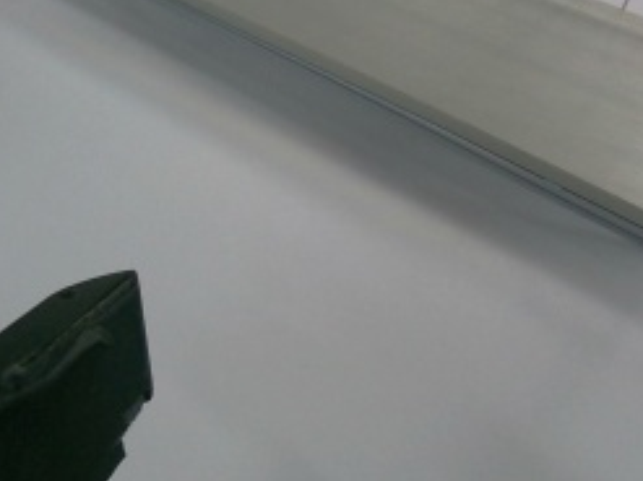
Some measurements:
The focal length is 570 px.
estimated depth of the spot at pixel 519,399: 19.8 centimeters
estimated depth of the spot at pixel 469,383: 20.3 centimeters
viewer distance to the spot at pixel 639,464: 18.1 centimeters
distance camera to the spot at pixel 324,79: 31.7 centimeters
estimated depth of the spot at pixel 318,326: 22.1 centimeters
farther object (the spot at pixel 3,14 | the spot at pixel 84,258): the spot at pixel 3,14
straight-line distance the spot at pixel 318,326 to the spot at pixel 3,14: 29.7 centimeters
